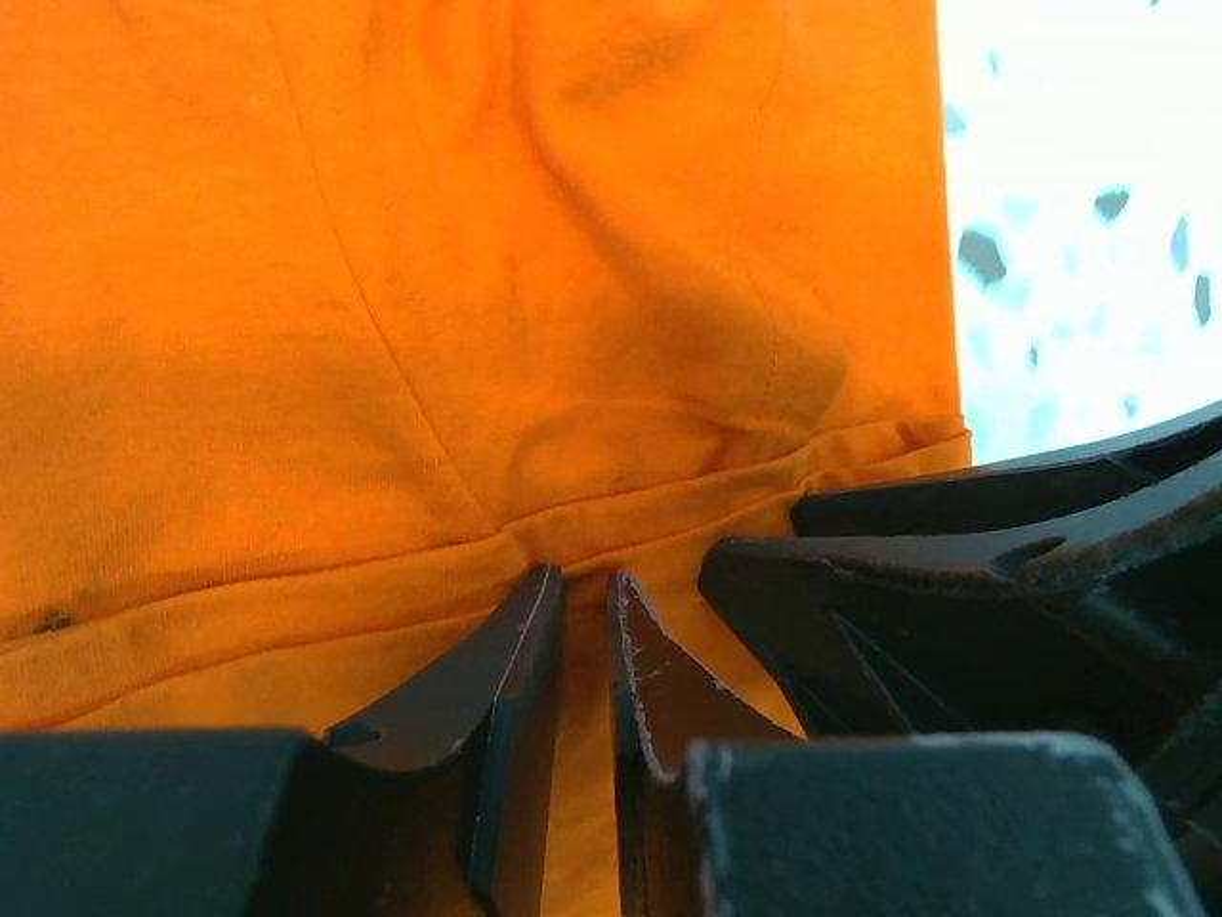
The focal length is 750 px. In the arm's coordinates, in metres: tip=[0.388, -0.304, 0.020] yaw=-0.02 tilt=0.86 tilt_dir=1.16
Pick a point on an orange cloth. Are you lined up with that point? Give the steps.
Orange cloth: at (405, 300)
Spot straight below the gripper: (582, 587)
Gap right in the image ≈ -0.034 m
Gap up in the image ≈ 0.053 m
Image right, in the arm's axes = (cos(yaw), sin(yaw)) = (cos(-0.02), sin(-0.02)) = (1.000, -0.020)
Image up, in the arm's axes = (-sin(yaw), cos(yaw)) = (0.020, 1.000)
Move = gap right · image right + gap up · image up = -0.034 · (1.000, -0.020) + 0.053 · (0.020, 1.000) = (-0.033, 0.054) m
New position = tip + move = (0.388, -0.304) + (-0.033, 0.054) = (0.355, -0.250) m
Distance to move = √((-0.033)² + 0.054²) = 0.063 m
Lined up (within 0.02 m)? 0.063 ≥ 0.02, so no
